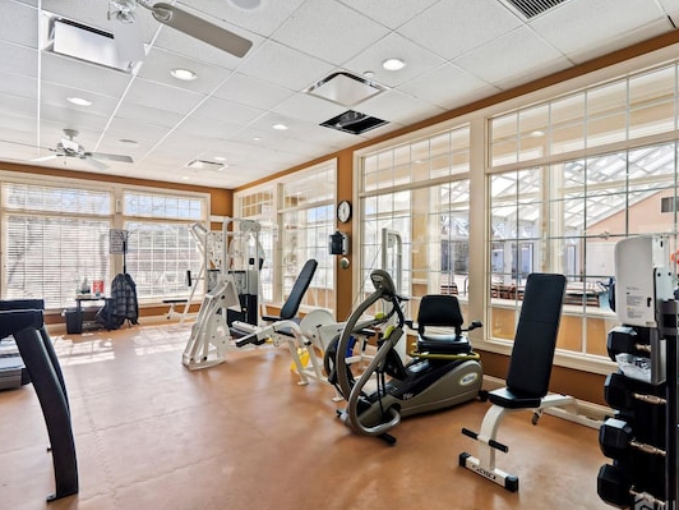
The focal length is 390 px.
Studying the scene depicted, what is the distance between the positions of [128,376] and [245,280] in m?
2.35

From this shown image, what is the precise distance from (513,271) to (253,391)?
285 centimetres

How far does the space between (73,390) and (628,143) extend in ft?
18.0

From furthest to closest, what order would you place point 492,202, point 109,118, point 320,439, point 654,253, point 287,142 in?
1. point 287,142
2. point 109,118
3. point 492,202
4. point 320,439
5. point 654,253

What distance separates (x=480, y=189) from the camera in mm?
3909

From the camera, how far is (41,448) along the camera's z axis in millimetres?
2843

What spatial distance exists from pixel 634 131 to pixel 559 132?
63 cm

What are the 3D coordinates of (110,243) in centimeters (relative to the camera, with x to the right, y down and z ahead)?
(-435, -21, 771)

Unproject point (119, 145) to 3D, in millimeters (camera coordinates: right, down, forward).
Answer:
(-3128, -1564, 5779)

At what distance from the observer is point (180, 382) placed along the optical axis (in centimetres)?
428

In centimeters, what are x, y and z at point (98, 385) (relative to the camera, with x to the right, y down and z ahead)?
(-249, 135, 419)

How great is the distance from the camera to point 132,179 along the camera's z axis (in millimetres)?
7993

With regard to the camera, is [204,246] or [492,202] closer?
[492,202]

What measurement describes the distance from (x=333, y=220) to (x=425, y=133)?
2061 mm

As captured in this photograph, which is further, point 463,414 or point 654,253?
point 463,414

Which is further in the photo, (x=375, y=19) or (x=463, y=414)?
(x=463, y=414)

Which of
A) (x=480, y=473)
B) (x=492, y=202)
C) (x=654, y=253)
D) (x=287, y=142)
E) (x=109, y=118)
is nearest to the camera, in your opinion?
(x=654, y=253)

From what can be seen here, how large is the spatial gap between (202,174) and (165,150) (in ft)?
5.17

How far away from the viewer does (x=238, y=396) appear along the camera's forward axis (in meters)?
3.82

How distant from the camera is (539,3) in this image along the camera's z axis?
7.92 feet

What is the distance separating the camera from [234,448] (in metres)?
2.77

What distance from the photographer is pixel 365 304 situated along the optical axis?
2972mm

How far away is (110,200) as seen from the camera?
7807 millimetres
